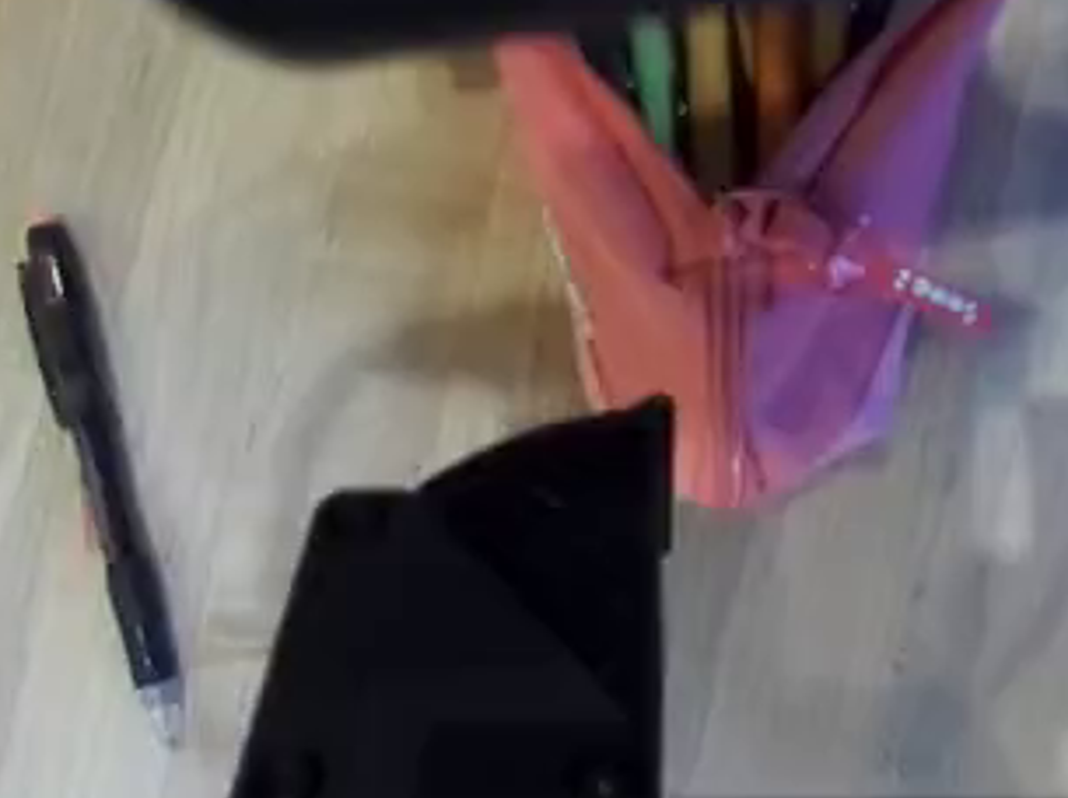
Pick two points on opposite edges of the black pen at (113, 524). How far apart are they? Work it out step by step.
Actual span ≈ 14.4 cm
Edges: (38, 222), (168, 742)
Apparent span = sqrt((168 - 38)^2 + (742 - 222)^2) = 536 px
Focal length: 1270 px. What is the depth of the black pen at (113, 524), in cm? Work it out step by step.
Depth = focal length * actual span / apparent span = 1270 * 14.4 / 536 = 34.1 cm
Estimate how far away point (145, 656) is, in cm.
33.5
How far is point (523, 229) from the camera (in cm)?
35.1
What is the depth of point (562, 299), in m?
0.349
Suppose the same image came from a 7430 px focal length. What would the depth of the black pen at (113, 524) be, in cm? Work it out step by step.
Depth = focal length * actual span / apparent span = 7430 * 14.4 / 536 = 199.6 cm
